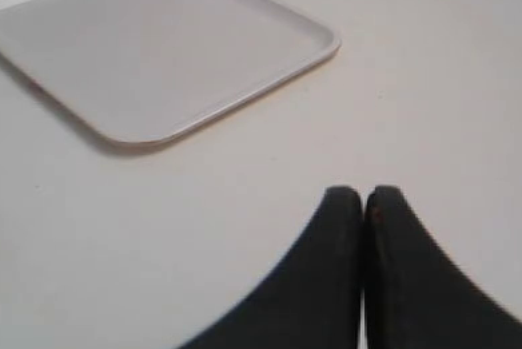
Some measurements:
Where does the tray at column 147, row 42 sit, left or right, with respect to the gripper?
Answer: left
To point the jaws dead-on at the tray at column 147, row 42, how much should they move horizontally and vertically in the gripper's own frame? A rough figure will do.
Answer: 159mm to the left, then 77mm down
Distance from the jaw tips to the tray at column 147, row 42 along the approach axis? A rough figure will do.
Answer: 400mm
